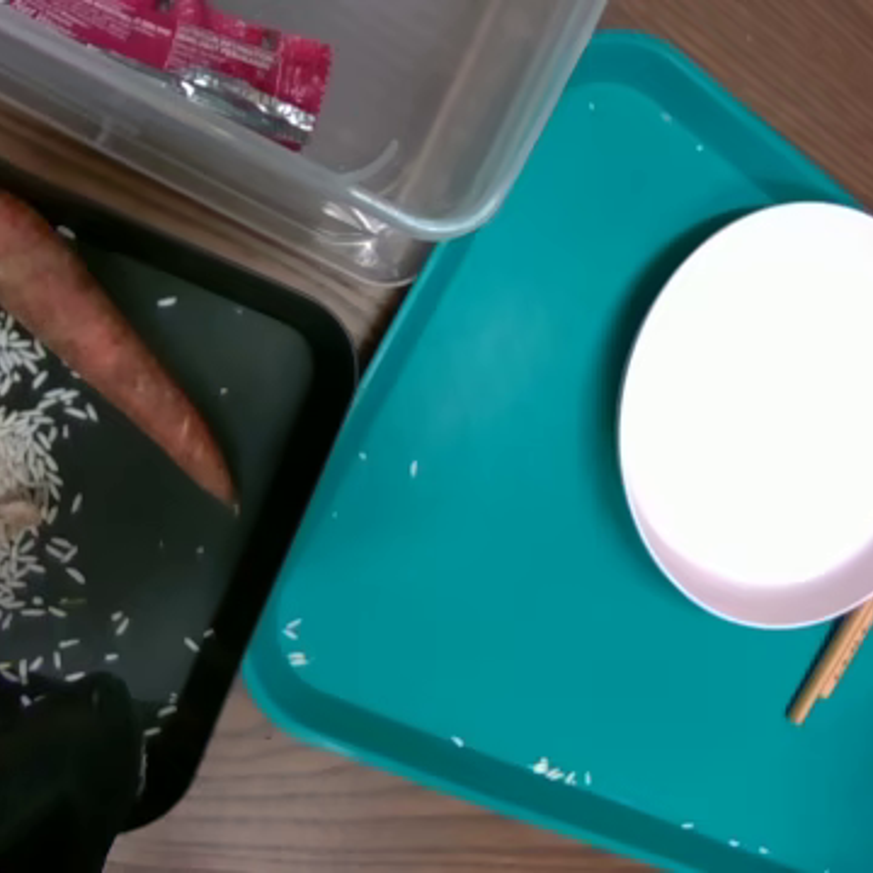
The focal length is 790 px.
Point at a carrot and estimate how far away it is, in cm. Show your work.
Position in the image: (15, 255)
Endpoints: (73, 368), (122, 318)
Span in pixels = √((122 - 73)² + (368 - 318)²) = 70 px
Real span ≈ 2.2 cm
Depth = focal length × real span / span in pixels = 790 × 2.2 / 70 = 24.8 cm
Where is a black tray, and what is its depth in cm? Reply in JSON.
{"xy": [248, 338], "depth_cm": 28.0}
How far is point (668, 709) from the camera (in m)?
0.364
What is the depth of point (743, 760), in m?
0.383
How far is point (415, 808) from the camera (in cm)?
33.1
